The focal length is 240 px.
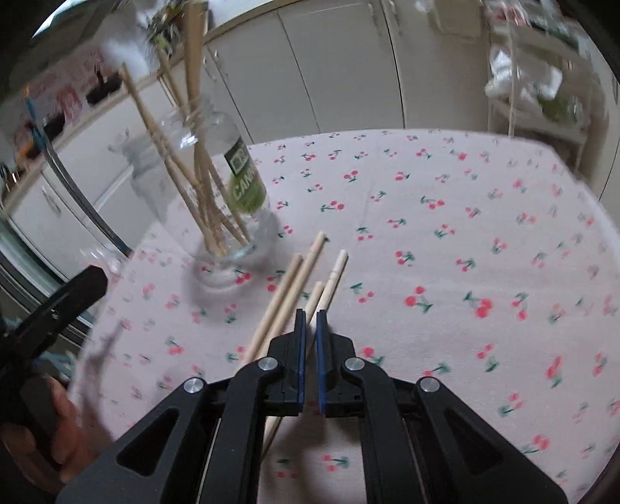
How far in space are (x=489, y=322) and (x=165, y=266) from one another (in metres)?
0.266

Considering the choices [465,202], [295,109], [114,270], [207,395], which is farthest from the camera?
[295,109]

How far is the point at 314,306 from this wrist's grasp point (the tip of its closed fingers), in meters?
0.013

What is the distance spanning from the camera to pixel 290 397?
65 millimetres

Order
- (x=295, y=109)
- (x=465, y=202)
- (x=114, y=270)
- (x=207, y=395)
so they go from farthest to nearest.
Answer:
(x=295, y=109), (x=114, y=270), (x=465, y=202), (x=207, y=395)

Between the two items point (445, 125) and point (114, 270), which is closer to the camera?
point (114, 270)

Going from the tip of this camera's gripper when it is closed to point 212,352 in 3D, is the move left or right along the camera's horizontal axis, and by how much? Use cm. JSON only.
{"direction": "left", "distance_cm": 6.6}

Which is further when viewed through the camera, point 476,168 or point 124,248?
point 124,248

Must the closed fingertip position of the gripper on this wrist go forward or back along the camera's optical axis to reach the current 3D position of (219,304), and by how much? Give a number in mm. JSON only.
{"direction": "forward", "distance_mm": 31}

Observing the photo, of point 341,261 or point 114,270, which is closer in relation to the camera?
point 341,261

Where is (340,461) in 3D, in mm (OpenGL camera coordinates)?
(13, -96, -83)

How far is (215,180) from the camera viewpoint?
0.129m

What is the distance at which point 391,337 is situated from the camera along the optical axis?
0.379 ft

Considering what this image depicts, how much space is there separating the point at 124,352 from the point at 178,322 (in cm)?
7.5

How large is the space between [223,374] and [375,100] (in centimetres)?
97.6

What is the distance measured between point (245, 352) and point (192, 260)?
109 mm

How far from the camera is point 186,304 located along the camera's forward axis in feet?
0.551

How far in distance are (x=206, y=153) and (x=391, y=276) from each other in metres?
0.131

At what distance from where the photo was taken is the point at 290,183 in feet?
0.735

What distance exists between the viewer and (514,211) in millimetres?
131

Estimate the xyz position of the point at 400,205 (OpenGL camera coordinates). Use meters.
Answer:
(0.066, 0.041, -0.168)

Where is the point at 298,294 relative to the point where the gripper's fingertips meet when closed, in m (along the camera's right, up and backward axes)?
(-0.009, 0.015, -0.019)

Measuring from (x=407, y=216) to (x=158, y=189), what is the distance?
0.167m

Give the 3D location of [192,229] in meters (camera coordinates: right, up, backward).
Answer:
(-0.081, 0.021, -0.148)

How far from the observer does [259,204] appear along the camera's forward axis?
0.530 ft

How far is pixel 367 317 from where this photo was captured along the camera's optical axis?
0.414 ft

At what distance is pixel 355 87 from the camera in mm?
728
